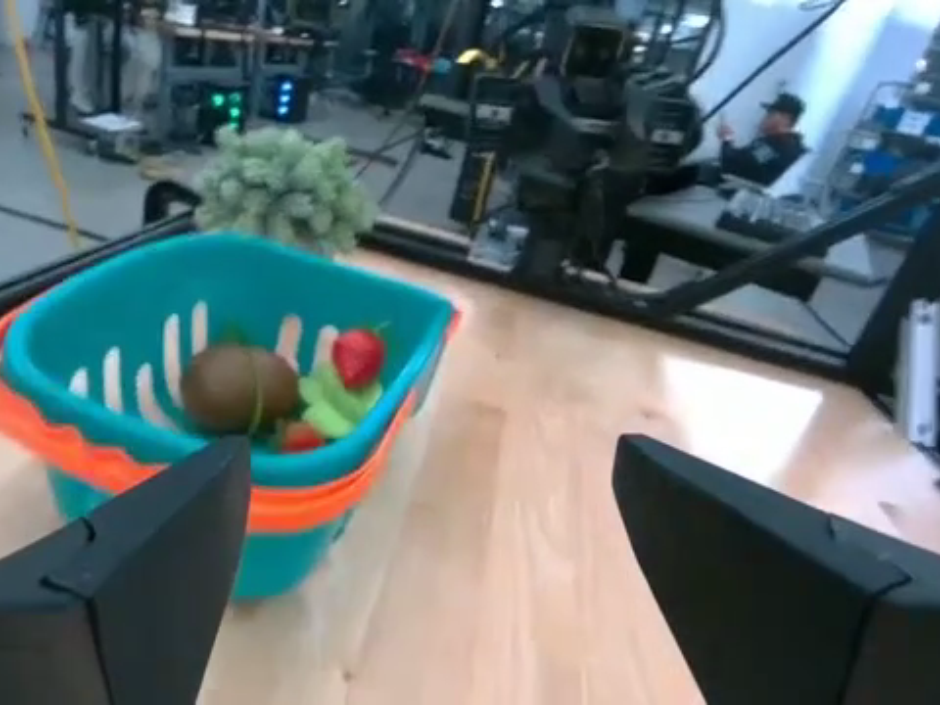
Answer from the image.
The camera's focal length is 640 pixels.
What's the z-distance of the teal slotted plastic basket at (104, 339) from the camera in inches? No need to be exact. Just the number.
12

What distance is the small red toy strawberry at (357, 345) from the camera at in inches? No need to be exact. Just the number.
14

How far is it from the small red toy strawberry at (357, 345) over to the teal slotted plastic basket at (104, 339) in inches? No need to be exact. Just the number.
5

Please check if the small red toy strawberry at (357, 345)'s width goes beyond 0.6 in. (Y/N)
Y

